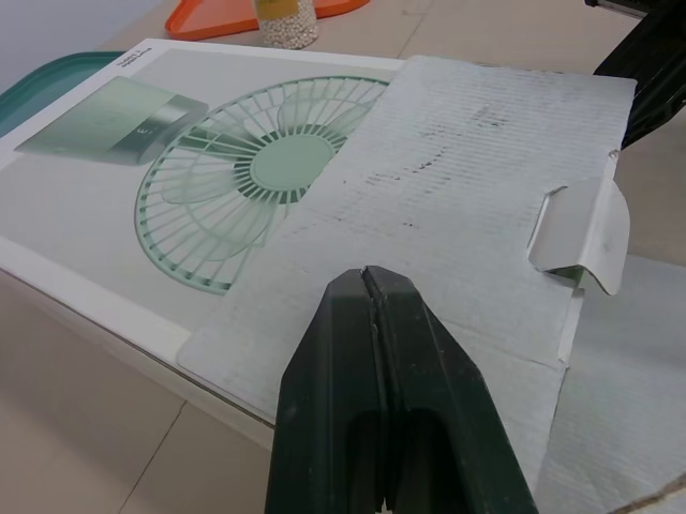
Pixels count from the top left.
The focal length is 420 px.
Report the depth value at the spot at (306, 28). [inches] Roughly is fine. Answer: ~14 inches
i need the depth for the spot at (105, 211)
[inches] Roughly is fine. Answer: ~6 inches
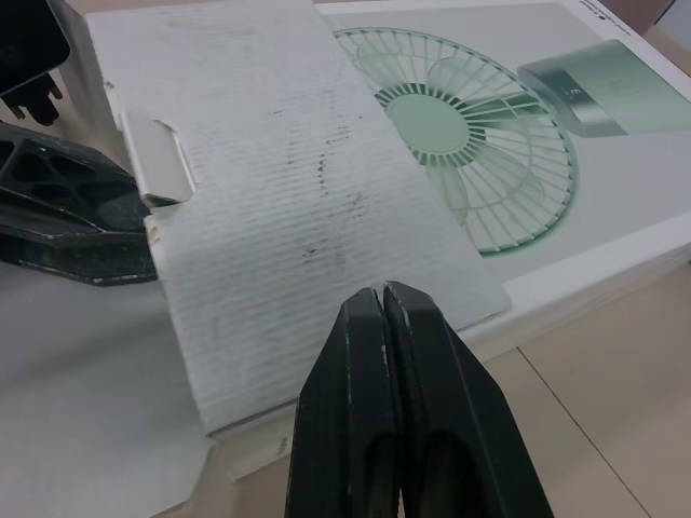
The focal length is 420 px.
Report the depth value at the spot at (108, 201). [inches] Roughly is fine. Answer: ~5 inches
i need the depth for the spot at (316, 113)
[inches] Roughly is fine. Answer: ~5 inches
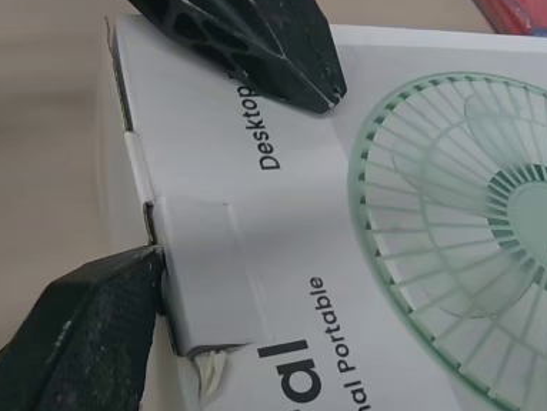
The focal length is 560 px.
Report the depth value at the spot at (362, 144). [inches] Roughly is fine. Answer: ~5 inches
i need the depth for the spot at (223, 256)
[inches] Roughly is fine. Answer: ~4 inches
